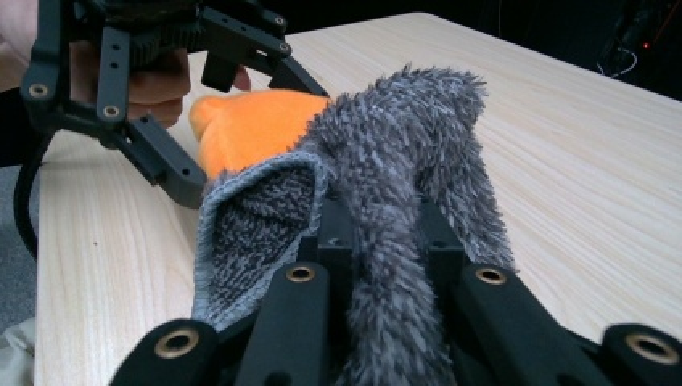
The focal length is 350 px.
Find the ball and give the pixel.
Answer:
(259, 131)

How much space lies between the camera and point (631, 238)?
23.6cm

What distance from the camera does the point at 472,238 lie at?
3.84 inches

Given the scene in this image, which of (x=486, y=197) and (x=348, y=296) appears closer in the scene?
(x=348, y=296)

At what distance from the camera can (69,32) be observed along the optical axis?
0.154m

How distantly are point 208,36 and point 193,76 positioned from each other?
26.2 centimetres

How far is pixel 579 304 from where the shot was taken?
0.198m

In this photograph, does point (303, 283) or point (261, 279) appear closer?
point (303, 283)

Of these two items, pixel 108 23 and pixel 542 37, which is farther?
pixel 542 37

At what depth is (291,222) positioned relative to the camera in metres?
0.095

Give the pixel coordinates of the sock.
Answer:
(394, 161)

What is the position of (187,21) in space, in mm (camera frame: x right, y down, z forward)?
(-81, -91, 184)

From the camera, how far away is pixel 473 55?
0.491m

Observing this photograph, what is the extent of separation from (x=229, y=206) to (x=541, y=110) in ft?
1.245

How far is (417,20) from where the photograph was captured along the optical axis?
2.024 ft

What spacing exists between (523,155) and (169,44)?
0.285 m

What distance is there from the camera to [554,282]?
8.24 inches

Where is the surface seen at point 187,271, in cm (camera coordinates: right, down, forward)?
(-9.4, 4.8, 21.3)

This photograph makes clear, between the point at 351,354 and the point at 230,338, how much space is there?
0.023 meters
